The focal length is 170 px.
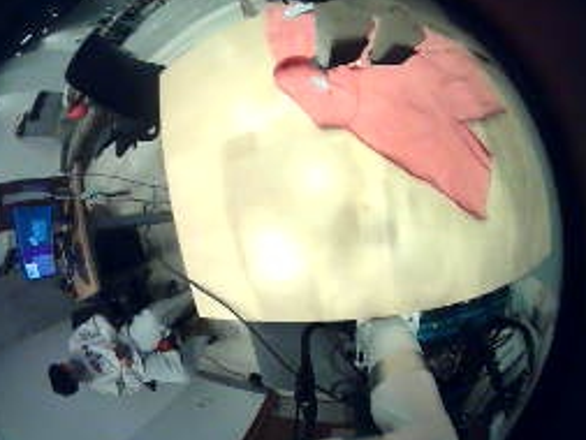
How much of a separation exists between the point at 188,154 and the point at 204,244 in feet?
0.743

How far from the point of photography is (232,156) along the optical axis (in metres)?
0.335

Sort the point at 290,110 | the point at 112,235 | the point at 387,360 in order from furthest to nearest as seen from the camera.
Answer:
the point at 112,235
the point at 290,110
the point at 387,360

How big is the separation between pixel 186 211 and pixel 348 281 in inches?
14.83

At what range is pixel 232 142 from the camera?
0.336m

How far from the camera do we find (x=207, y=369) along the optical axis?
1175 mm

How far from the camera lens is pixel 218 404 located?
0.874 meters

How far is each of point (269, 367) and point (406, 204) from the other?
61.8cm

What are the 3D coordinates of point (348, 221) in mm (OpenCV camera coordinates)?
(90, 0, 283)

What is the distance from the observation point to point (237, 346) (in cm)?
110.3

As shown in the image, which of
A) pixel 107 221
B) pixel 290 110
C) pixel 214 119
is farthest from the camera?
pixel 107 221

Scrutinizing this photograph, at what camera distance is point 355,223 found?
28.1 cm

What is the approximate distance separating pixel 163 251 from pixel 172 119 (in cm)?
145.6

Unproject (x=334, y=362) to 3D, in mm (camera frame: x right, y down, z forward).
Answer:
(150, 415, 415)

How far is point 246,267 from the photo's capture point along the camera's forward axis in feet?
1.056

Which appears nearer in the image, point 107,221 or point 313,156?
point 313,156

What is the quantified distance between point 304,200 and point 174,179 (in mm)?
331

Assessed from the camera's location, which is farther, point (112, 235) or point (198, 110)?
point (112, 235)

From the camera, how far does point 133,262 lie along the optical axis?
1.307m

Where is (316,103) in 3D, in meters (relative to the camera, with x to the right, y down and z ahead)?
(0.049, -0.208, 0.289)

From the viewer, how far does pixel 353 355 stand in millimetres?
338

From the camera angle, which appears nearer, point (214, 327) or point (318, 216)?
point (318, 216)

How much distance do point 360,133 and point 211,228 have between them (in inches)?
12.99
